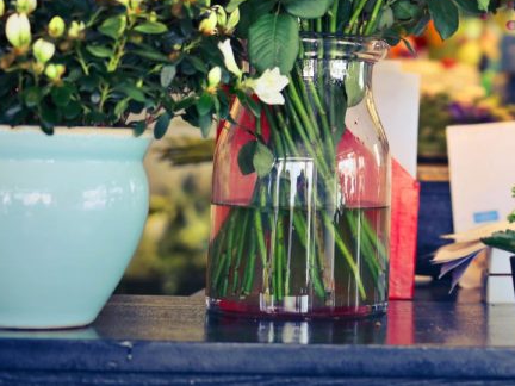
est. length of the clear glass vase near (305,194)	0.28 m
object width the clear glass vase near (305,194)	0.18 m
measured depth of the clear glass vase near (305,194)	2.04 m
